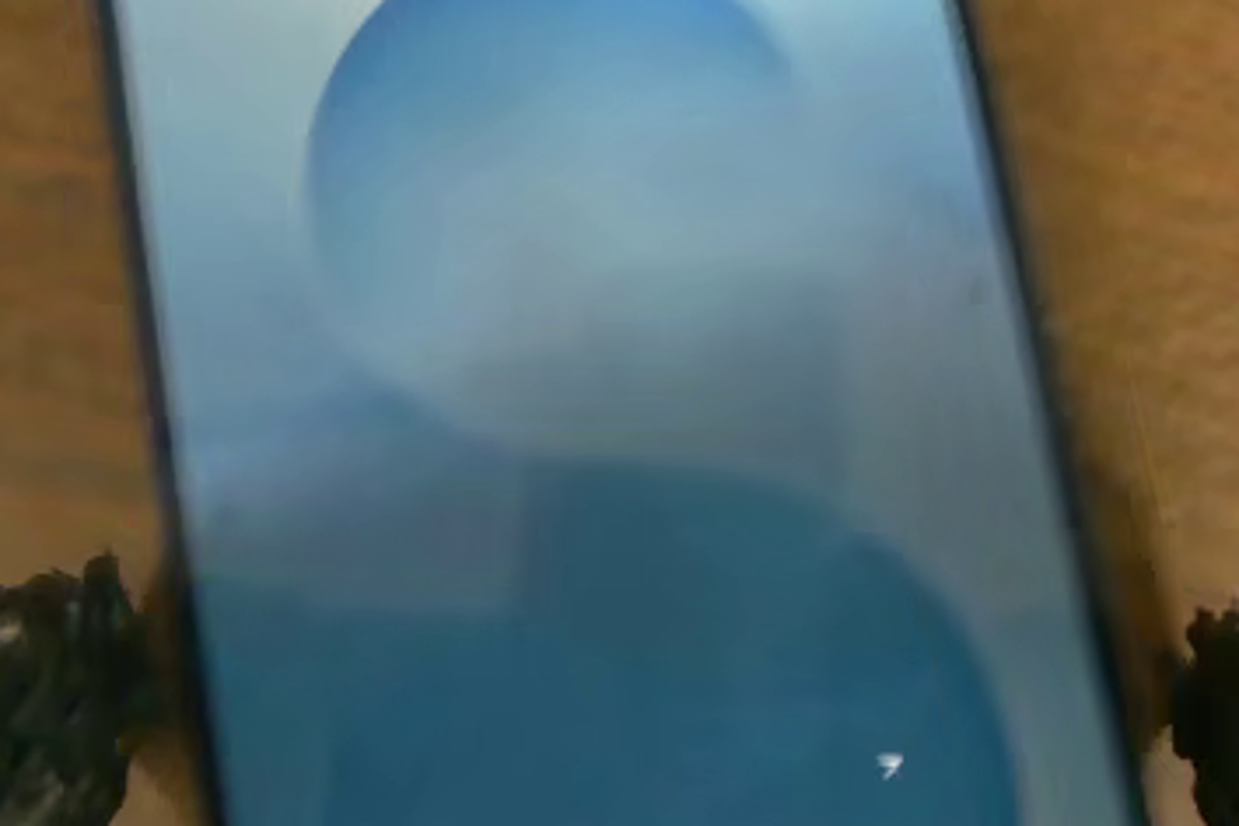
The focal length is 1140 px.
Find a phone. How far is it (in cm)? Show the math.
Location: (645, 617)
Edge pixels: (152, 369), (1014, 240)
Span in the image = sqrt((1014 - 152)^2 + (369 - 240)^2) = 872 px
Actual span: about 7.9 cm
Distance = focal length * actual span / span in the image = 1140 * 7.9 / 872 = 10.3 cm
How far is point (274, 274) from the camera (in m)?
0.099
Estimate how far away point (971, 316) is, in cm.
10.2
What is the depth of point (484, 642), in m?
0.098
